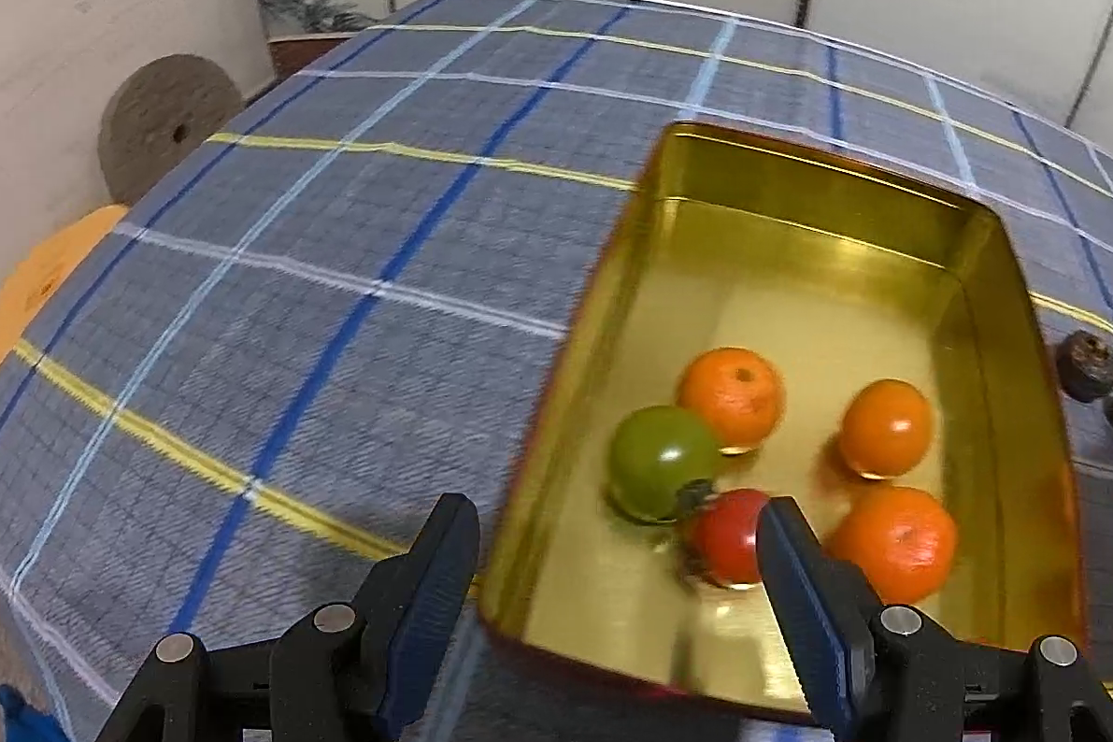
Seen from the camera, the offset of the brown fruits near (1085,363) from the gold tin tray near (809,172) is 142 millimetres to the right, 93 millimetres down and 41 millimetres back.
To be in the horizontal centre of the wrist-camera image, the red tomato near (725,546) would need to be nudged to the left.
Moving the brown fruits over to the green tomato near (660,462) requires a horizontal shift in the frame to the left.
